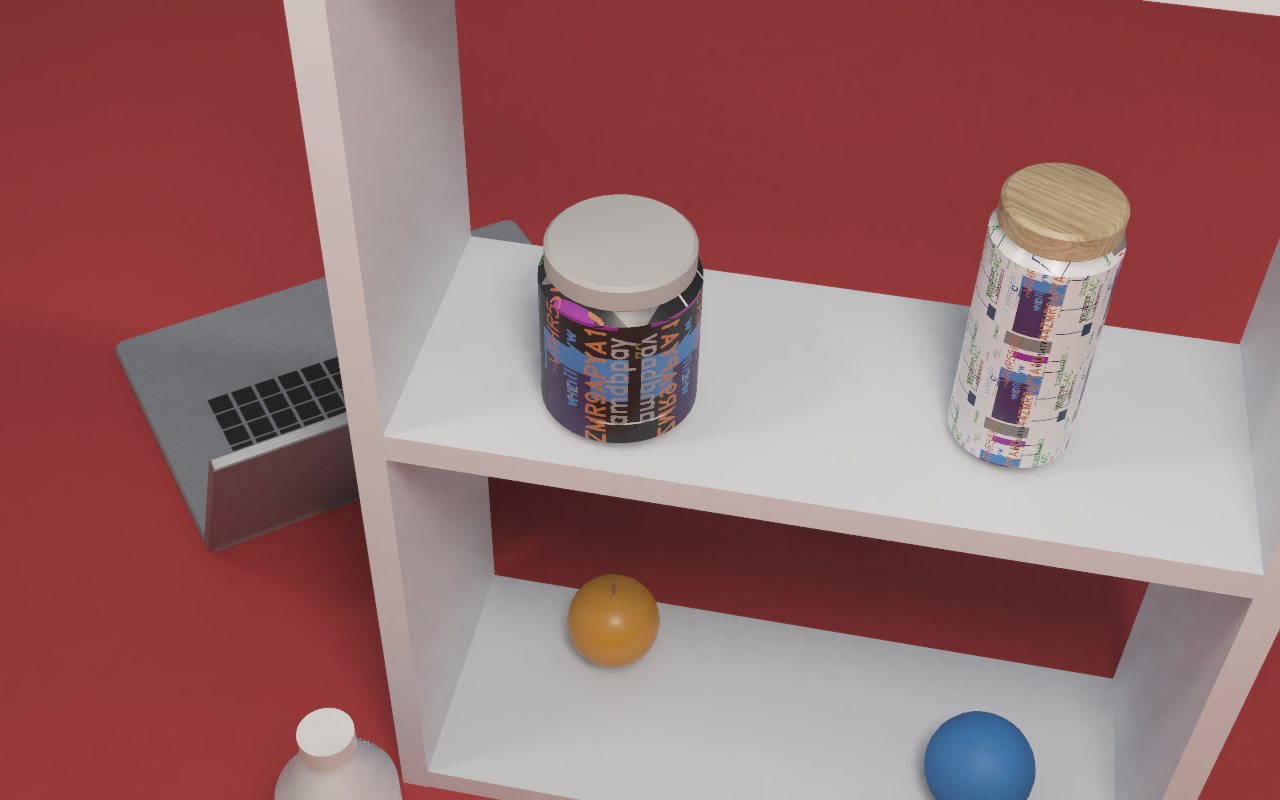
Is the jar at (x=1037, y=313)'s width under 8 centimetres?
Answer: yes
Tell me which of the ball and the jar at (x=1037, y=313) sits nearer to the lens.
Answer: the jar
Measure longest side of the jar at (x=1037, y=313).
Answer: 15.1 centimetres
